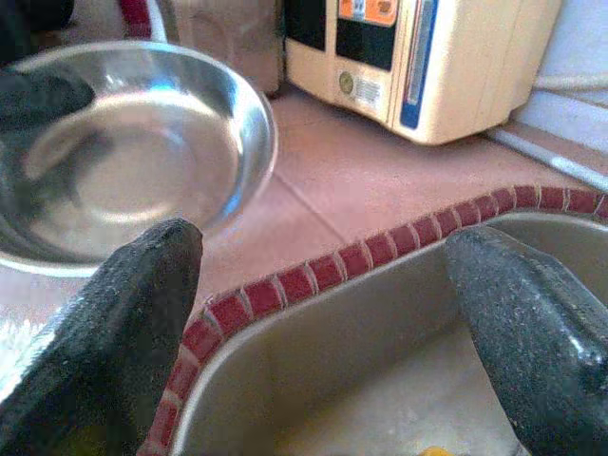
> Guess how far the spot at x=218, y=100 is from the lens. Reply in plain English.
Roughly 239 mm from the viewpoint.
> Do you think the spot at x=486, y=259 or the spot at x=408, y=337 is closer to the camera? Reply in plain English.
Should be the spot at x=486, y=259.
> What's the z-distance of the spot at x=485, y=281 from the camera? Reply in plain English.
80 mm or so.
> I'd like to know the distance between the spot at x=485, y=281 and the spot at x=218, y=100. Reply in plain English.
It comes to 204 mm.
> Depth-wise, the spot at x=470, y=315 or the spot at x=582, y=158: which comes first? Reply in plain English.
the spot at x=470, y=315
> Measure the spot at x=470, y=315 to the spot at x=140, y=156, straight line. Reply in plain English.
They're about 201 mm apart.
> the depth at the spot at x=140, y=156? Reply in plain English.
About 223 mm.
